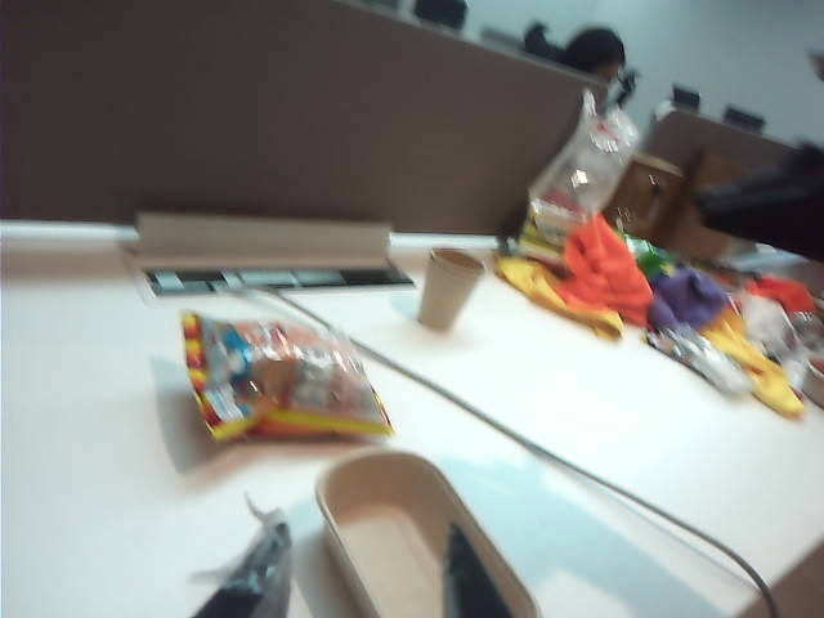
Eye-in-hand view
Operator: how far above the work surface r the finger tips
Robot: I'd estimate 28.8 cm.
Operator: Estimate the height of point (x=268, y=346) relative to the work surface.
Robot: Its height is 8.3 cm.
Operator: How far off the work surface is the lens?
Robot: The camera is at 36.5 cm.
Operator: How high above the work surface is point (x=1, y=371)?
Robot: It's 0.0 cm up.
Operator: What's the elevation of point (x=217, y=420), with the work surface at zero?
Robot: It's 4.9 cm up.
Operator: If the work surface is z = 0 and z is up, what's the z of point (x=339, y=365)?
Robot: It's 7.0 cm up.
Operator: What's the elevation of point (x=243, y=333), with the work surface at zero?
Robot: Its height is 8.3 cm.
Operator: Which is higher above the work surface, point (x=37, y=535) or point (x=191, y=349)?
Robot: It's point (x=191, y=349).
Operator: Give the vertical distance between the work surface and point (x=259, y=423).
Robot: Its height is 2.6 cm.
